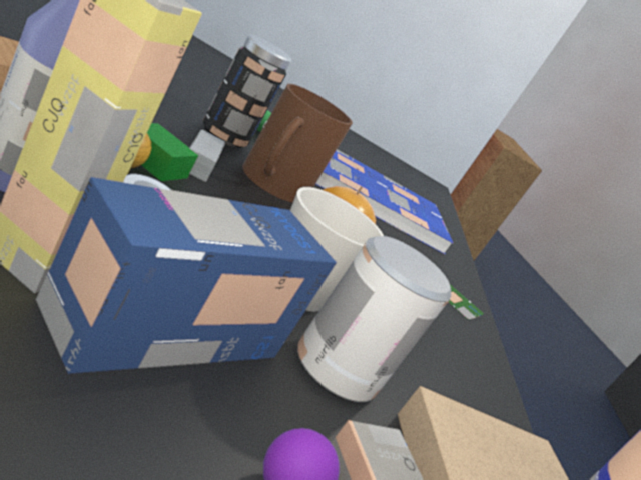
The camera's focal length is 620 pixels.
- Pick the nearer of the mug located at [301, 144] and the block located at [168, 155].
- The block.
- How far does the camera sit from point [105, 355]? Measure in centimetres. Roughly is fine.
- Roughly 35 centimetres.
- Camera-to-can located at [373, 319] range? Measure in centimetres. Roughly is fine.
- Roughly 43 centimetres.
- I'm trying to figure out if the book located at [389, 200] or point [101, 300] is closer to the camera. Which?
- Point [101, 300].
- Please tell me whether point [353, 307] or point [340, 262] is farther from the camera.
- Point [340, 262].
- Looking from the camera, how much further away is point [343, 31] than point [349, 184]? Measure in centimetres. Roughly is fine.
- Roughly 35 centimetres.
